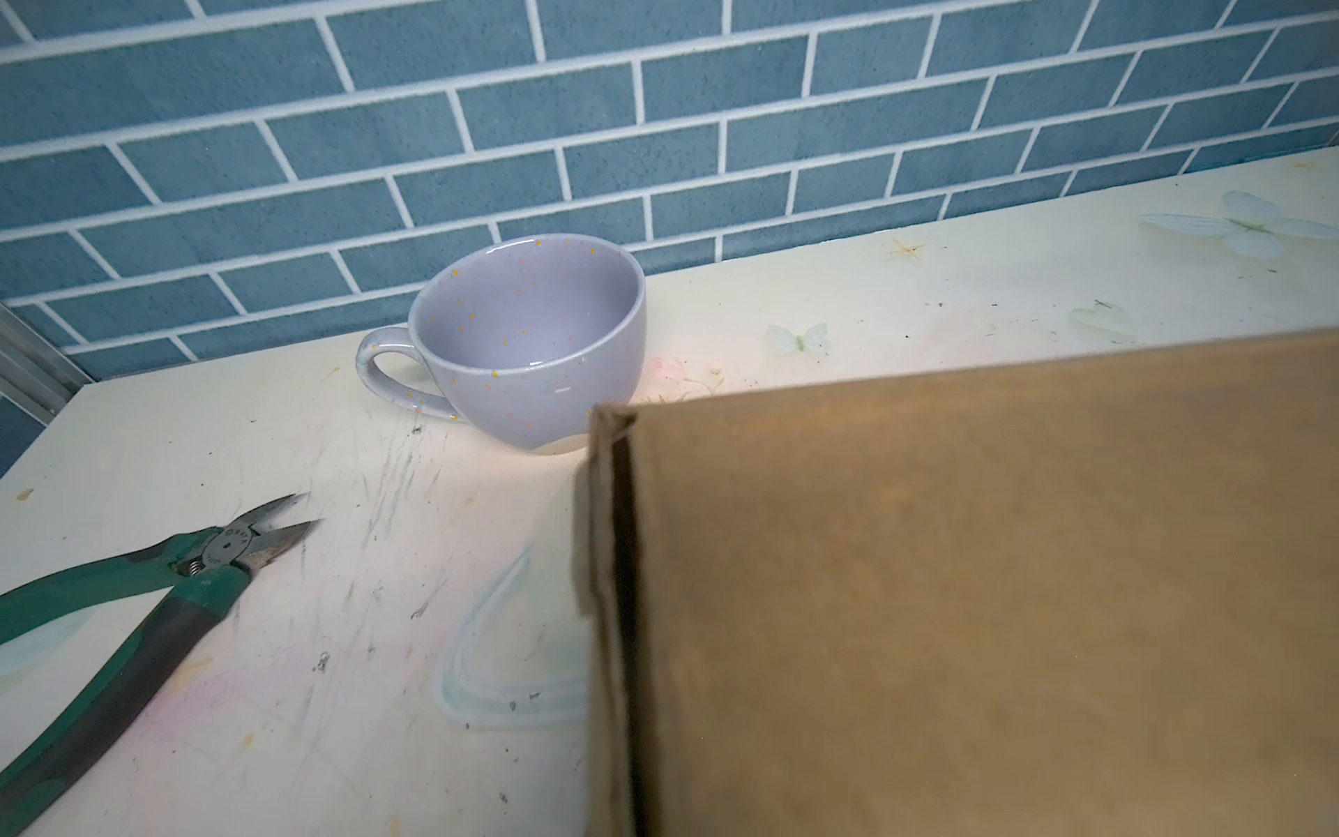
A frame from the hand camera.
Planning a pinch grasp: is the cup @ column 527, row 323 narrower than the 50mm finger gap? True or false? False.
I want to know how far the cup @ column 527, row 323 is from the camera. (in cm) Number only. 30.0
